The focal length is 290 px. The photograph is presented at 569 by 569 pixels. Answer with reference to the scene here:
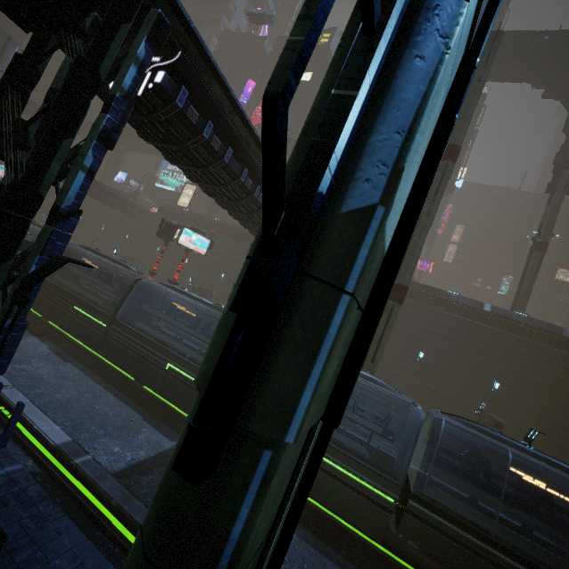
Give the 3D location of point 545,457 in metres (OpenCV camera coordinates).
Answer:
(9.22, 6.13, 10.10)

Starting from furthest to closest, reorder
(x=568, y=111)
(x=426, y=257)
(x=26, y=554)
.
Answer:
(x=426, y=257)
(x=568, y=111)
(x=26, y=554)

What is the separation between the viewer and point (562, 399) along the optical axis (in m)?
23.0

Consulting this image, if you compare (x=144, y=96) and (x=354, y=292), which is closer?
(x=354, y=292)

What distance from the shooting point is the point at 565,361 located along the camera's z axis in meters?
23.3

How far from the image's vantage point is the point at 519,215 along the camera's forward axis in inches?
3101

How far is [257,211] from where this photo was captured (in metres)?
14.5

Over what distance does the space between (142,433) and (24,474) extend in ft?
18.5

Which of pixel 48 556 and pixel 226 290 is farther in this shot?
pixel 226 290

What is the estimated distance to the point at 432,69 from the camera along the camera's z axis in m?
1.75

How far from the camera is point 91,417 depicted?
12223 millimetres

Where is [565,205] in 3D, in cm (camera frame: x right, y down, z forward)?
(7435, -2087, 7547)

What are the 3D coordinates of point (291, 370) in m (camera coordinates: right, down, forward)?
(0.04, 0.47, 1.56)

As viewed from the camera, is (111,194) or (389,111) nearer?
(389,111)

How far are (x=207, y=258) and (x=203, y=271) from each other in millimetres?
1807

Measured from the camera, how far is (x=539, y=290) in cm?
7128

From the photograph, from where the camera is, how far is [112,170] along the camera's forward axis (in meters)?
53.5

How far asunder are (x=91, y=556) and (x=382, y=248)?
864cm

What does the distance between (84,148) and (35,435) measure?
9510mm

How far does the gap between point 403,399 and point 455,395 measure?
14.3ft

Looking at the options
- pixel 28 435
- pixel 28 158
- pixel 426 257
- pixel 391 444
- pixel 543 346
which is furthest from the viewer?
pixel 426 257

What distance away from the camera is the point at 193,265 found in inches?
1488

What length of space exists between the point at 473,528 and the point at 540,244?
29.1 meters
